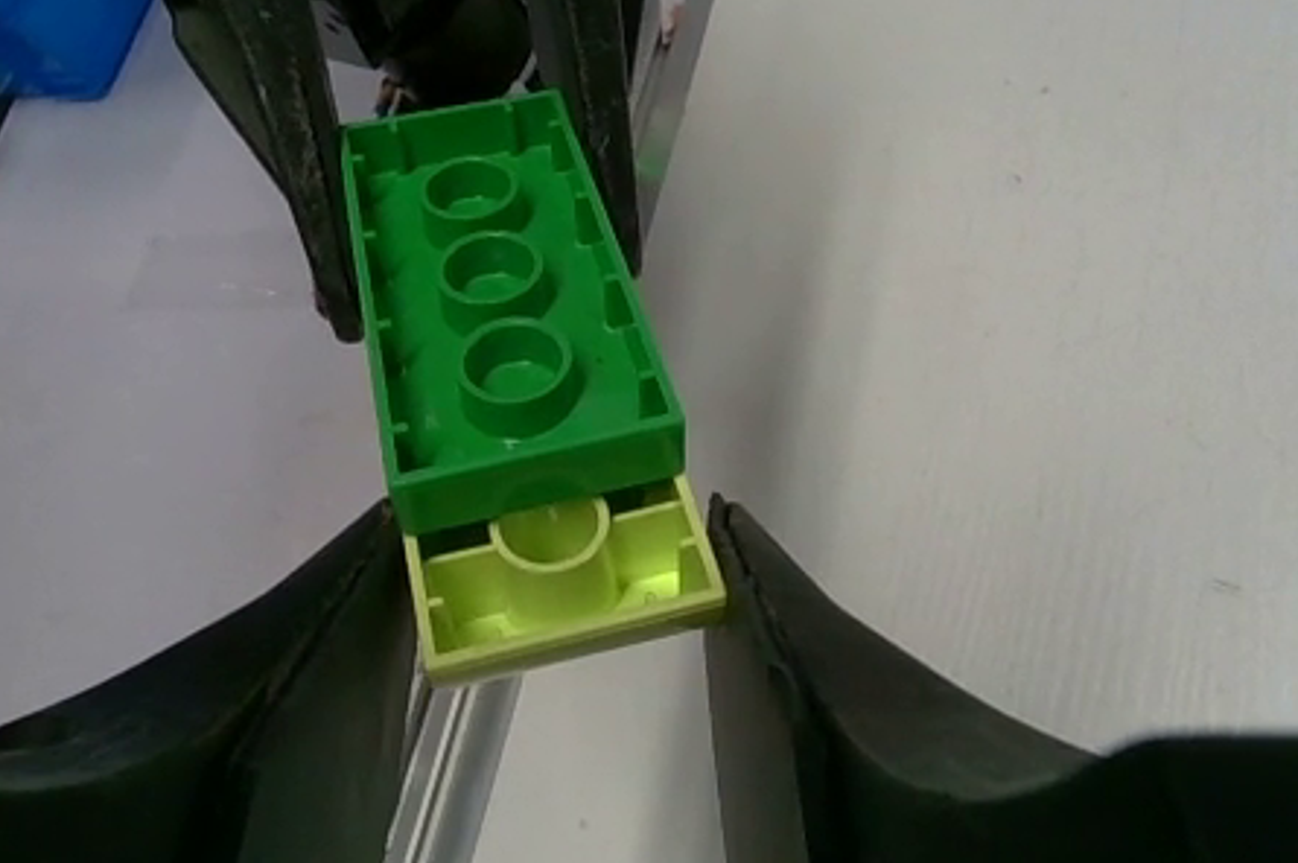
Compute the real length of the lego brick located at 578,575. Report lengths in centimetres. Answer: It comes to about 3.1 centimetres.
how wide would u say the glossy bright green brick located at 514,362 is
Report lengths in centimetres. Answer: Roughly 3.1 centimetres.
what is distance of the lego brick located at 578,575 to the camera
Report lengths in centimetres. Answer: The camera is 11.7 centimetres from the lego brick located at 578,575.
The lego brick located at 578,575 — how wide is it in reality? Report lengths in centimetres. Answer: About 1.6 centimetres.
